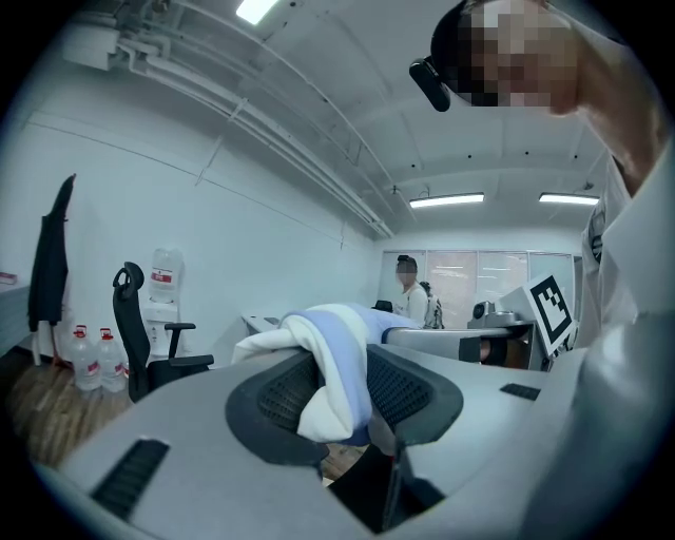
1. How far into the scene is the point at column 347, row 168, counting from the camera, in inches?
108.2 in.
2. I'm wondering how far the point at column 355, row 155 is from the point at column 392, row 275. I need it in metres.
2.623 m.
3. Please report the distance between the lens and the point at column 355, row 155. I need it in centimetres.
253.5 cm.
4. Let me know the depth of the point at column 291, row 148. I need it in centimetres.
150.9 cm.
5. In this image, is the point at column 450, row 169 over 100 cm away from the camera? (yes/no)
Yes.
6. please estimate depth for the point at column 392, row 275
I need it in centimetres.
356.0 cm.
